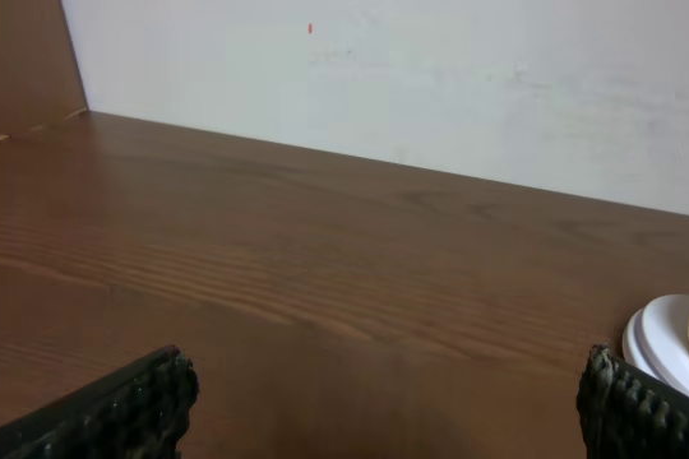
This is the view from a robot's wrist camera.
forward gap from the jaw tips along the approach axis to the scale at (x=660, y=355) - 6 inches.
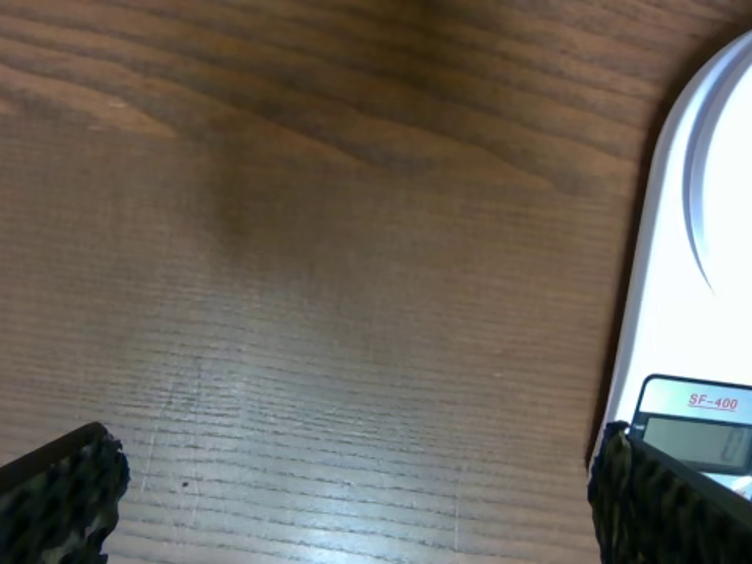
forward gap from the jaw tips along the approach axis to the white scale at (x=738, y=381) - 4 inches.
